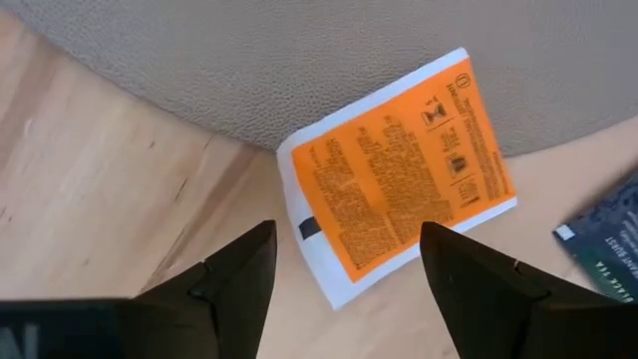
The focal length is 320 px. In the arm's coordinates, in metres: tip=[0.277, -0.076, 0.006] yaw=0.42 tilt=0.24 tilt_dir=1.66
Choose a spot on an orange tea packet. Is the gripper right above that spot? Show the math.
Orange tea packet: at (405, 175)
Where the gripper would land: (346, 230)
Error right in the image ≈ 0.020 m
Error up in the image ≈ 0.021 m
Image right, in the arm's axes = (cos(yaw), sin(yaw)) = (cos(0.42), sin(0.42)) = (0.913, 0.408)
Image up, in the arm's axes = (-sin(yaw), cos(yaw)) = (-0.408, 0.913)
Move = error right × image right + error up × image up = 0.020 × (0.913, 0.408) + 0.021 × (-0.408, 0.913) = (0.010, 0.027) m
Target = tip + move = (0.277, -0.076) + (0.010, 0.027) = (0.287, -0.049) m
Distance to move = √(0.010² + 0.027²) = 0.029 m
Lined up (within 0.02 m)? 0.029 ≥ 0.02, so no
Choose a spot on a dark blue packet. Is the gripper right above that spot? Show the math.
Dark blue packet: at (608, 248)
Where the gripper would land: (346, 230)
Error right in the image ≈ 0.106 m
Error up in the image ≈ -0.011 m
Image right, in the arm's axes = (cos(yaw), sin(yaw)) = (cos(0.42), sin(0.42)) = (0.913, 0.408)
Image up, in the arm's axes = (-sin(yaw), cos(yaw)) = (-0.408, 0.913)
Move = error right × image right + error up × image up = 0.106 × (0.913, 0.408) + (-0.011) × (-0.408, 0.913) = (0.101, 0.033) m
Target = tip + move = (0.277, -0.076) + (0.101, 0.033) = (0.378, -0.043) m
Distance to move = √(0.101² + 0.033²) = 0.106 m
Lined up (within 0.02 m)? 0.106 ≥ 0.02, so no
